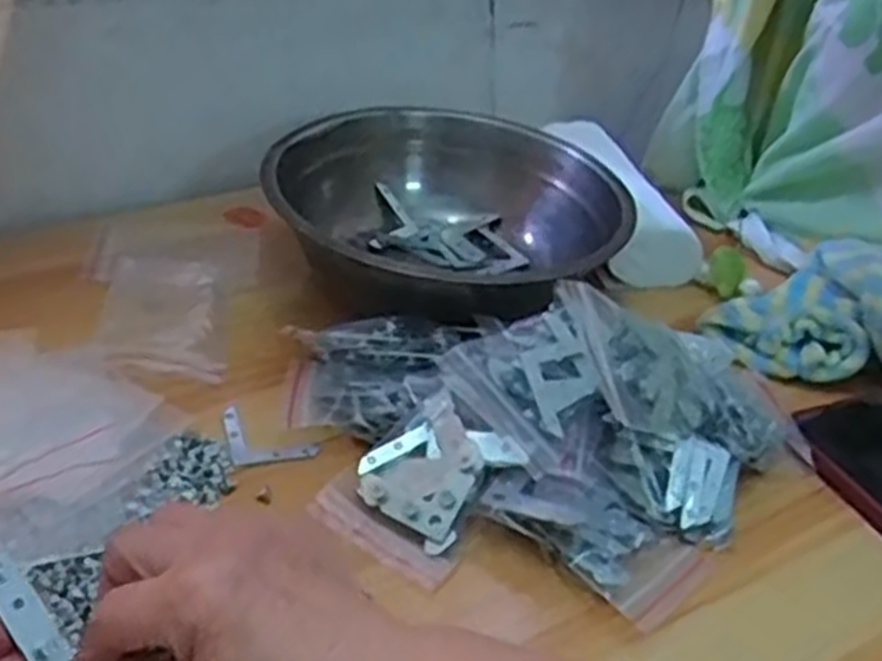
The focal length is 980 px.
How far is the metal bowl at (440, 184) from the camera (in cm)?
59.5
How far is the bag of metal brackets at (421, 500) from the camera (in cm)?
44.1
